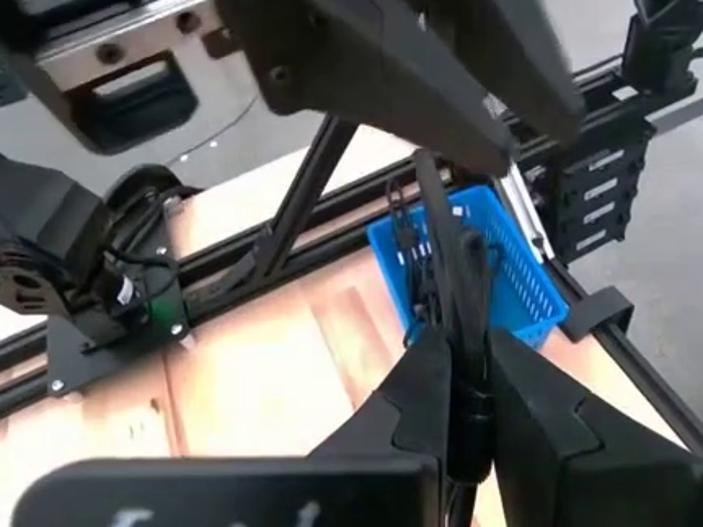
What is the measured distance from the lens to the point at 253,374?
1.524 feet

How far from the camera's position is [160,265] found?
1.734 feet

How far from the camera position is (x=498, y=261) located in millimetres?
443

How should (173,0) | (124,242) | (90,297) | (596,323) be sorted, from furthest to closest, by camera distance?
1. (124,242)
2. (90,297)
3. (596,323)
4. (173,0)

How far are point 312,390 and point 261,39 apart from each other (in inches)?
13.61

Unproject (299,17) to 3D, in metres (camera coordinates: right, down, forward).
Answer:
(-0.012, -0.057, 0.124)

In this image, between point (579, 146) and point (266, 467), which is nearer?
point (266, 467)

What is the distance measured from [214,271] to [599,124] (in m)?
0.417

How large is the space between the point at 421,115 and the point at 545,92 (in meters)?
0.028

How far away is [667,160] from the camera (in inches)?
59.16

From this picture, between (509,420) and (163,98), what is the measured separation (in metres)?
0.134

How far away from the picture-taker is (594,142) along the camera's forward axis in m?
0.527

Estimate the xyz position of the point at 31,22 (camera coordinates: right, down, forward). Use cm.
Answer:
(-7.4, -5.6, 13.3)

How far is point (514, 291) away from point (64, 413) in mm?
403

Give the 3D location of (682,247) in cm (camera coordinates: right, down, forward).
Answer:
(88.2, -4.3, 130.3)

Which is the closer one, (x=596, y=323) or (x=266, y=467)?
(x=266, y=467)

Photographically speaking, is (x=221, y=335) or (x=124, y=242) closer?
(x=221, y=335)

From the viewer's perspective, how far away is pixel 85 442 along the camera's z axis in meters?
0.466

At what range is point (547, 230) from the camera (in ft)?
1.965

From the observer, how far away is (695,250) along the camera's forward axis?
50.76 inches

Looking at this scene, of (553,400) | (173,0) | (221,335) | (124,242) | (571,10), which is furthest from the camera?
(571,10)

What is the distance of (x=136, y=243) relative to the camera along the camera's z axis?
55.8cm

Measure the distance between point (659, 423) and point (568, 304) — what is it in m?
0.115
